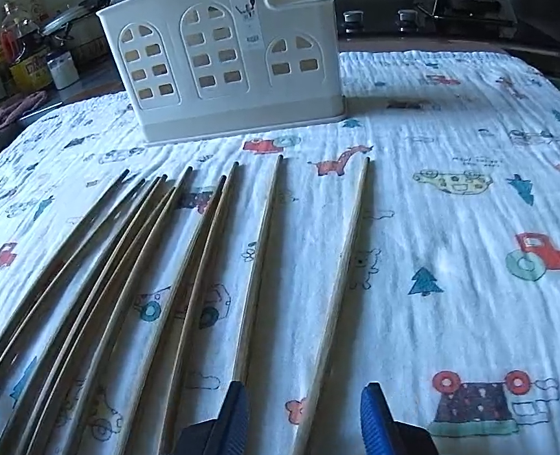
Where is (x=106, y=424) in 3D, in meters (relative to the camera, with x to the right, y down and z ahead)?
(-0.077, 0.082, 0.146)

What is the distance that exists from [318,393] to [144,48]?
0.982 ft

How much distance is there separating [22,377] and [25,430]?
0.039 meters

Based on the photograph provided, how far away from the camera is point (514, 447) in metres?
0.109

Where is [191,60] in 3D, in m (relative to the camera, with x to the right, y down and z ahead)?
(-0.072, -0.139, 0.303)

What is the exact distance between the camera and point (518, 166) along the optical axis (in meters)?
0.243

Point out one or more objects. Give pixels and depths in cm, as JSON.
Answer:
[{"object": "gas hob", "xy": [464, 13], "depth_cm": 73.4}]

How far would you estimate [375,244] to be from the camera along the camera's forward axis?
203 mm

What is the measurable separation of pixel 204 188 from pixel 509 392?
0.222 m

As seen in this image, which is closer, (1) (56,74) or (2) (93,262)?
(2) (93,262)

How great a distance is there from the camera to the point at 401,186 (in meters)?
0.238

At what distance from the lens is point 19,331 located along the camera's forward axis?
195mm

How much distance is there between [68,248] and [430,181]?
0.248m

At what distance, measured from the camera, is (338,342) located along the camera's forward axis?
0.526ft

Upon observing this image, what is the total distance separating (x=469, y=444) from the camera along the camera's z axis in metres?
0.114

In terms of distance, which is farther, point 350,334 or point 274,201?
point 274,201

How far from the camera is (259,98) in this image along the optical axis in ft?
1.054

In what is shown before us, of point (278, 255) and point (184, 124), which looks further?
point (184, 124)
